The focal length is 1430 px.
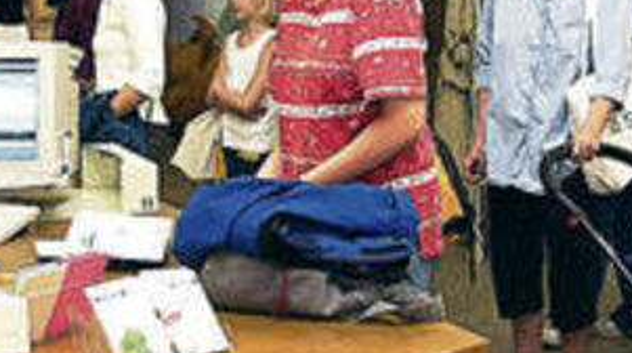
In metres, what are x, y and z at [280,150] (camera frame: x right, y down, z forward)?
(-0.07, -0.05, 2.98)

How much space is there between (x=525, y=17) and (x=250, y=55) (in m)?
1.10

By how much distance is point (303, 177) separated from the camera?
2847 millimetres

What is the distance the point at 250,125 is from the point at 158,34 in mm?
495

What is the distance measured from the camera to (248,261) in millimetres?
2342

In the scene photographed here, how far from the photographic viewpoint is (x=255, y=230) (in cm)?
228

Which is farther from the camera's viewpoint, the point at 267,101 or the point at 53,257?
the point at 267,101

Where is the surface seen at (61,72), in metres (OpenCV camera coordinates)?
(-0.58, -0.23, 3.20)

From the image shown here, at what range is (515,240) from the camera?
426cm

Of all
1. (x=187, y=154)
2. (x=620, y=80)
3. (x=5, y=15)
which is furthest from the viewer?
(x=5, y=15)

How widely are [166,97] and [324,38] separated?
5782 millimetres

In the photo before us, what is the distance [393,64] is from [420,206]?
1.19 ft

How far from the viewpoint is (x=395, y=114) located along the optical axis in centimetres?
274

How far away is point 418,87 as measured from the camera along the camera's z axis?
2.75 metres

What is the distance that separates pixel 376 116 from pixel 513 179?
1.41m

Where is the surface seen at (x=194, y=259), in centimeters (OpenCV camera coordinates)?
(-20, 14, 239)

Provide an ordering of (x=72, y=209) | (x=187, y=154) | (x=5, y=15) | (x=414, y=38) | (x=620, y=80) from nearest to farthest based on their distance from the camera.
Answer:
(x=414, y=38), (x=72, y=209), (x=620, y=80), (x=187, y=154), (x=5, y=15)

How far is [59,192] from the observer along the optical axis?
3.29 meters

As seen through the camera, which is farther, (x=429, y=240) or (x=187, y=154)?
(x=187, y=154)

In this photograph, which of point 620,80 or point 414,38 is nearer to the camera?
point 414,38

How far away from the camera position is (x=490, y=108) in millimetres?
4265

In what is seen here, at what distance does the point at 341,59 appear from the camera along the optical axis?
9.16 ft

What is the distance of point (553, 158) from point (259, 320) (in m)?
1.39
